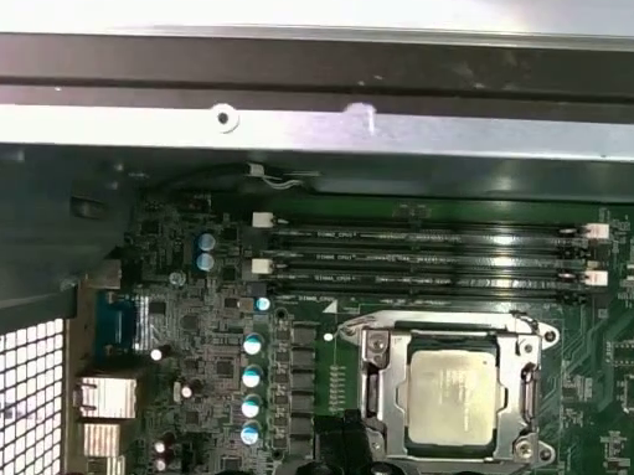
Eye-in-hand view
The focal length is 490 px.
Operator: The spot at (x=629, y=56) is it farther from camera than the cpu near (x=452, y=392)?
Robot: no
Operator: Along the viewing direction, how far away is the cover near (x=376, y=378), in inches? Number only.
Robot: 8.9
Operator: Is the spot at (x=32, y=179) nearer to the point the photo was taken from than the spot at (x=396, y=399)?
Robot: yes
Operator: The spot at (x=334, y=329) — depth, in inches? Number only.
Robot: 9.1
Operator: Depth reading at the spot at (x=256, y=283), in inches? Number only.
Robot: 8.4
